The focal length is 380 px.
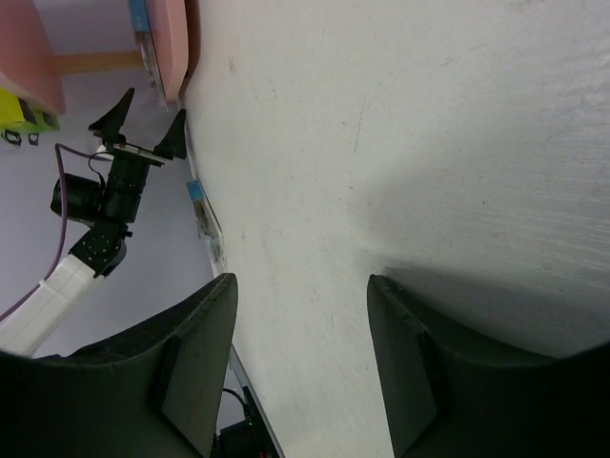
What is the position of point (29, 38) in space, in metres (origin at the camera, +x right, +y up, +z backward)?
(-0.349, 0.241, -0.473)

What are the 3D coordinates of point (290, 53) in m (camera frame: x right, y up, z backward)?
(-0.006, 0.084, -0.181)

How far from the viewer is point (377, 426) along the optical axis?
180 mm

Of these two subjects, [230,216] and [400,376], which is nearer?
[400,376]

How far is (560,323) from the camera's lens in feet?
0.263

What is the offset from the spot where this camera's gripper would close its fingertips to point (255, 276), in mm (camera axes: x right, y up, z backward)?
(-44, -30, -227)

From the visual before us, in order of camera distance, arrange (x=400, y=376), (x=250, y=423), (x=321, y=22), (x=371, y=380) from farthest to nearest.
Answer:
1. (x=250, y=423)
2. (x=371, y=380)
3. (x=321, y=22)
4. (x=400, y=376)

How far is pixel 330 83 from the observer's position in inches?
5.95

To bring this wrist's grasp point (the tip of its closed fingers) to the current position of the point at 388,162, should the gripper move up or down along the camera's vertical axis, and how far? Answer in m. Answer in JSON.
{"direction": "up", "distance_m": 0.041}

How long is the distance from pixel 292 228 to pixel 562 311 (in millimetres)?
170

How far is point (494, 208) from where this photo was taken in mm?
90

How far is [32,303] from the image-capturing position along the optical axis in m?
0.542

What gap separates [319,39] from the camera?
0.494 feet

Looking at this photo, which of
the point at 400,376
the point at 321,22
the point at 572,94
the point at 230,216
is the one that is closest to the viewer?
the point at 572,94

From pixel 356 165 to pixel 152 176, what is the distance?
0.708 metres

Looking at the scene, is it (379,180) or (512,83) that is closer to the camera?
(512,83)

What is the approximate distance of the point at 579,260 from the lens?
0.240ft

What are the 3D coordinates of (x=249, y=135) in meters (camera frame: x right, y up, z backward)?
(-0.041, 0.070, -0.284)

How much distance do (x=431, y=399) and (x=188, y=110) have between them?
0.583m

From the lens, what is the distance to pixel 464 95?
90 millimetres

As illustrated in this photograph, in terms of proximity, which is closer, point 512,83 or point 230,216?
point 512,83

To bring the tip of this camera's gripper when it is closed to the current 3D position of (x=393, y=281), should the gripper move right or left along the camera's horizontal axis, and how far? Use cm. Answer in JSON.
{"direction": "right", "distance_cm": 3.7}

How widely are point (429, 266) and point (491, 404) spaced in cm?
6.8

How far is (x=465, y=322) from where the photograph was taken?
10.8 centimetres

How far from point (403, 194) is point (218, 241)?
463mm

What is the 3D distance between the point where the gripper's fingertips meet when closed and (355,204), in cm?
3.8

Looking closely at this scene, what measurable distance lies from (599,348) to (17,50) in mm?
547
